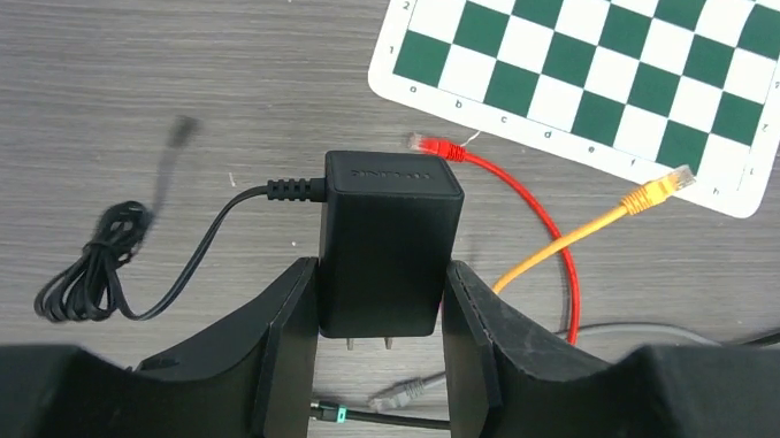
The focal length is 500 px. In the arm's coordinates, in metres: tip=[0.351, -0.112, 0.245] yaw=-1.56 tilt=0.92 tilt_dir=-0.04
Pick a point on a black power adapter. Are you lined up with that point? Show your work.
Black power adapter: pixel (388, 232)
Going straight down, the gripper lands at: (376, 271)
Gap right in the image ~ 0.001 m
Gap up in the image ~ 0.012 m
Image right, in the arm's axes = (cos(yaw), sin(yaw)) = (cos(-1.56), sin(-1.56)) = (0.011, -1.000)
Image up, in the arm's axes = (-sin(yaw), cos(yaw)) = (1.000, 0.011)
Move = gap right * image right + gap up * image up = 0.001 * (0.011, -1.000) + 0.012 * (1.000, 0.011) = (0.012, -0.001) m
Target = tip + move = (0.351, -0.112) + (0.012, -0.001) = (0.363, -0.113) m
Distance to move = sqrt(0.012**2 + (-0.001)**2) = 0.012 m
Lined up (within 0.02 m)? 0.012 < 0.02, so yes
